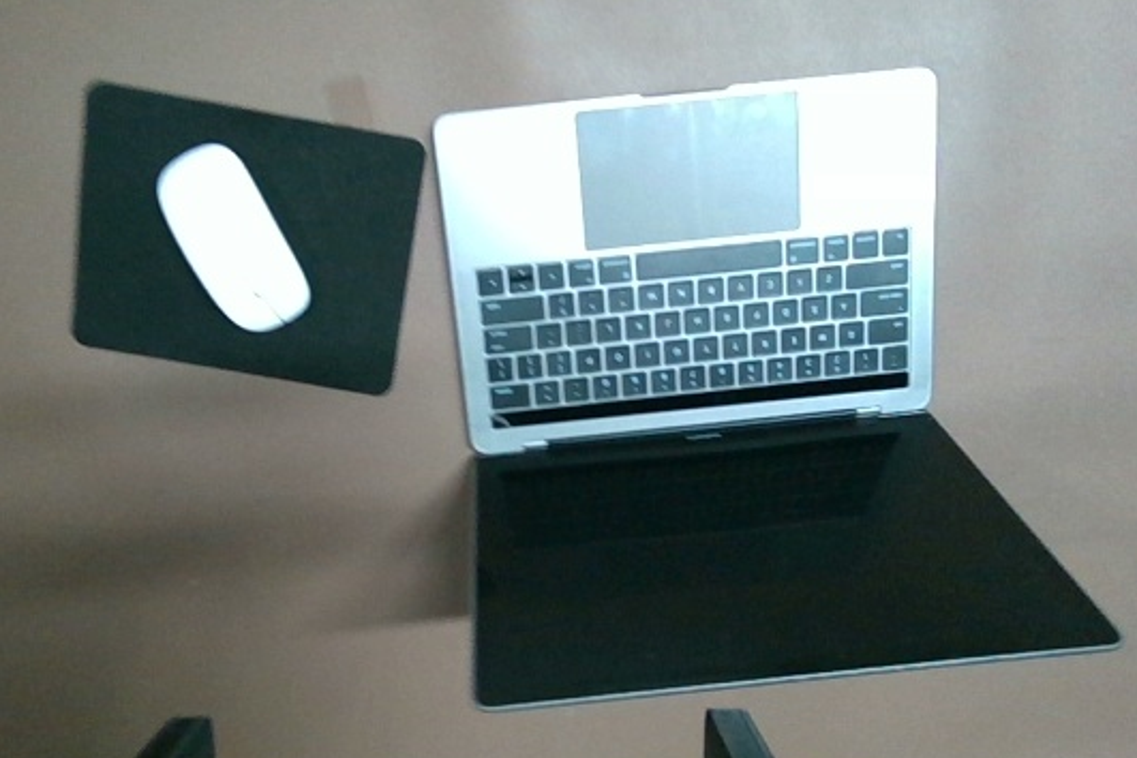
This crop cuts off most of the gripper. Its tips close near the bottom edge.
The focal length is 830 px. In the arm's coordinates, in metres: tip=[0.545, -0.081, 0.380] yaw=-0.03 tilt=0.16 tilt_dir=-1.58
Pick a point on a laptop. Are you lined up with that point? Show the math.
Laptop: pixel (692, 275)
Going straight down, the gripper lands at: (498, 367)
Gap right in the picture ≈ 0.123 m
Gap up in the picture ≈ 0.057 m
Picture right, in the arm's axes = (cos(yaw), sin(yaw)) = (cos(-0.03), sin(-0.03)) = (1.000, -0.030)
Picture up, in the arm's axes = (-sin(yaw), cos(yaw)) = (0.030, 1.000)
Move = gap right × picture right + gap up × picture up = 0.123 × (1.000, -0.030) + 0.057 × (0.030, 1.000) = (0.125, 0.053) m
Goal = tip + move = (0.545, -0.081) + (0.125, 0.053) = (0.670, -0.028) m
Length of the move = √(0.125² + 0.053²) = 0.136 m
Lined up (within 0.02 m)? 0.136 ≥ 0.02, so no
